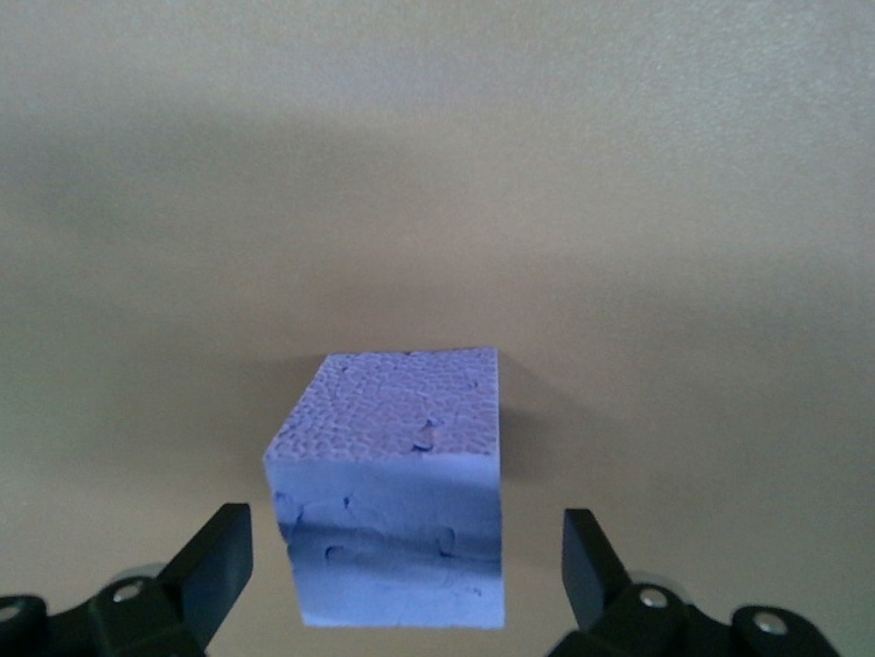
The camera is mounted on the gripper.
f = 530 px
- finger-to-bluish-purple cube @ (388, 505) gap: 41mm
